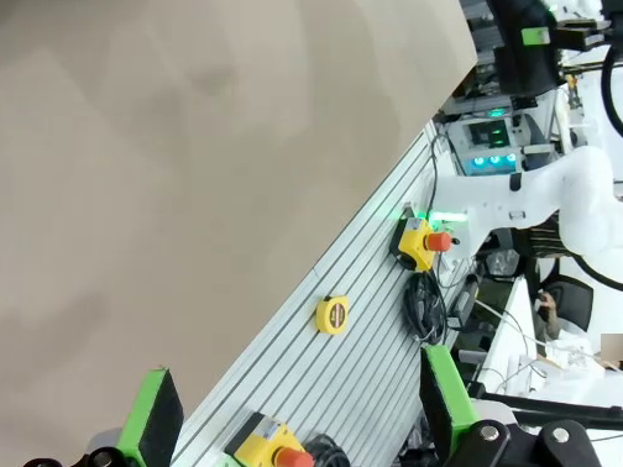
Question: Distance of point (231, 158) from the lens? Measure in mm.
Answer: The camera is 394 millimetres from point (231, 158).

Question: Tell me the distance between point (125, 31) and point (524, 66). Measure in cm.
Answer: The distance is about 50.8 centimetres.

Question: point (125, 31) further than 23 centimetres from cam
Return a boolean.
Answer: true

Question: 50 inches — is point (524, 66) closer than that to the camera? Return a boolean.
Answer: true

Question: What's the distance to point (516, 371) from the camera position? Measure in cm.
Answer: Somewhere near 115.3 centimetres.

